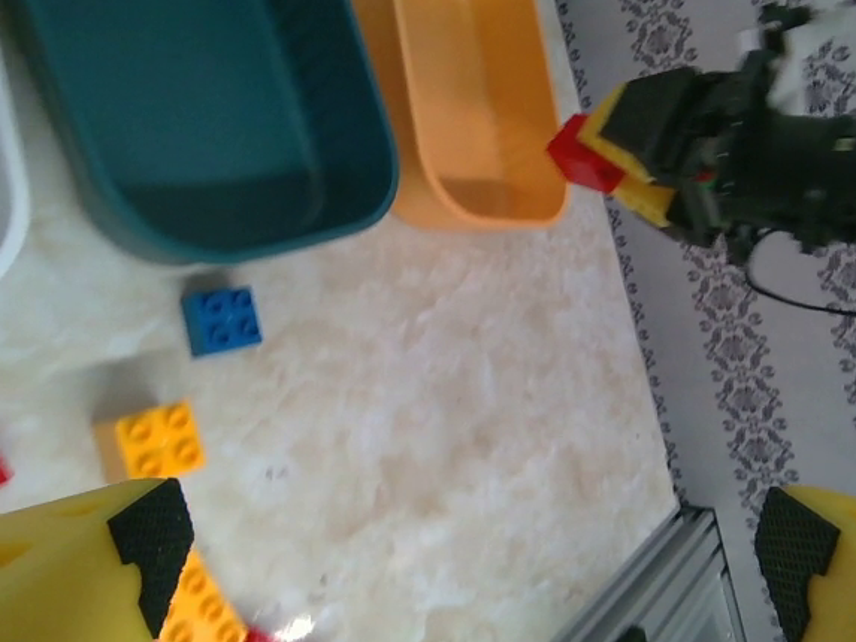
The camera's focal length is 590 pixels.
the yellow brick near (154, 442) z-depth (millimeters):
251
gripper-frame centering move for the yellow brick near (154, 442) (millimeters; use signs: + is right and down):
-137, +94
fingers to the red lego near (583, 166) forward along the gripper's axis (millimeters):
279
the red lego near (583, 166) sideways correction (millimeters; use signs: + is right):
+65
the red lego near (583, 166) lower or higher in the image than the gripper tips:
higher
